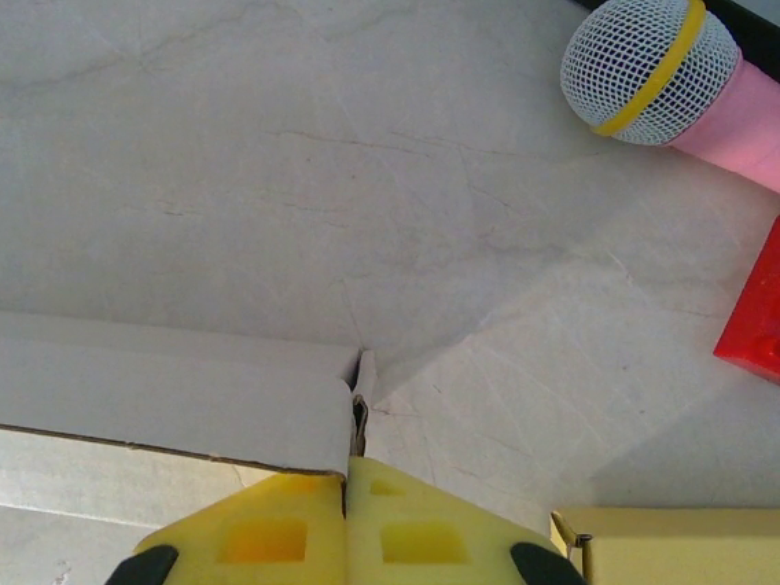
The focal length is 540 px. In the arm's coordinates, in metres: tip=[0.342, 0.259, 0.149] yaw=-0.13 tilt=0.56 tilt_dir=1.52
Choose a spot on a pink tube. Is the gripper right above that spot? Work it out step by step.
Pink tube: pixel (735, 135)
Spot straight below the gripper: (358, 401)
Offset right in the picture ≈ 0.137 m
Offset up in the picture ≈ 0.096 m
Picture right, in the arm's axes = (cos(yaw), sin(yaw)) = (cos(-0.13), sin(-0.13)) = (0.992, -0.130)
Picture up, in the arm's axes = (-sin(yaw), cos(yaw)) = (0.130, 0.992)
Move = offset right × picture right + offset up × picture up = 0.137 × (0.992, -0.130) + 0.096 × (0.130, 0.992) = (0.148, 0.077) m
Goal = tip + move = (0.342, 0.259) + (0.148, 0.077) = (0.490, 0.336) m
Distance to move = √(0.148² + 0.077²) = 0.167 m
Lined up (within 0.02 m)? 0.167 ≥ 0.02, so no
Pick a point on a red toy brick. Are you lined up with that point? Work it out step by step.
Red toy brick: pixel (747, 343)
Spot straight below the gripper: (358, 401)
Offset right in the picture ≈ 0.147 m
Offset up in the picture ≈ 0.021 m
Picture right, in the arm's axes = (cos(yaw), sin(yaw)) = (cos(-0.13), sin(-0.13)) = (0.992, -0.130)
Picture up, in the arm's axes = (-sin(yaw), cos(yaw)) = (0.130, 0.992)
Move = offset right × picture right + offset up × picture up = 0.147 × (0.992, -0.130) + 0.021 × (0.130, 0.992) = (0.149, 0.002) m
Goal = tip + move = (0.342, 0.259) + (0.149, 0.002) = (0.491, 0.261) m
Distance to move = √(0.149² + 0.002²) = 0.149 m
Lined up (within 0.02 m)? 0.149 ≥ 0.02, so no
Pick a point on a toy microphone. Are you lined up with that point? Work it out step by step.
Toy microphone: pixel (657, 73)
Spot straight below the gripper: (358, 401)
Offset right in the picture ≈ 0.103 m
Offset up in the picture ≈ 0.112 m
Picture right, in the arm's axes = (cos(yaw), sin(yaw)) = (cos(-0.13), sin(-0.13)) = (0.992, -0.130)
Picture up, in the arm's axes = (-sin(yaw), cos(yaw)) = (0.130, 0.992)
Move = offset right × picture right + offset up × picture up = 0.103 × (0.992, -0.130) + 0.112 × (0.130, 0.992) = (0.117, 0.098) m
Goal = tip + move = (0.342, 0.259) + (0.117, 0.098) = (0.459, 0.357) m
Distance to move = √(0.117² + 0.098²) = 0.153 m
Lined up (within 0.02 m)? 0.153 ≥ 0.02, so no
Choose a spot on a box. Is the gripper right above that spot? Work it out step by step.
Box: pixel (657, 560)
Spot straight below the gripper: (358, 401)
Offset right in the picture ≈ 0.102 m
Offset up in the picture ≈ -0.051 m
Picture right, in the arm's axes = (cos(yaw), sin(yaw)) = (cos(-0.13), sin(-0.13)) = (0.992, -0.130)
Picture up, in the arm's axes = (-sin(yaw), cos(yaw)) = (0.130, 0.992)
Move = offset right × picture right + offset up × picture up = 0.102 × (0.992, -0.130) + (-0.051) × (0.130, 0.992) = (0.095, -0.064) m
Goal = tip + move = (0.342, 0.259) + (0.095, -0.064) = (0.437, 0.195) m
Distance to move = √(0.095² + (-0.064)²) = 0.115 m
Lined up (within 0.02 m)? 0.115 ≥ 0.02, so no
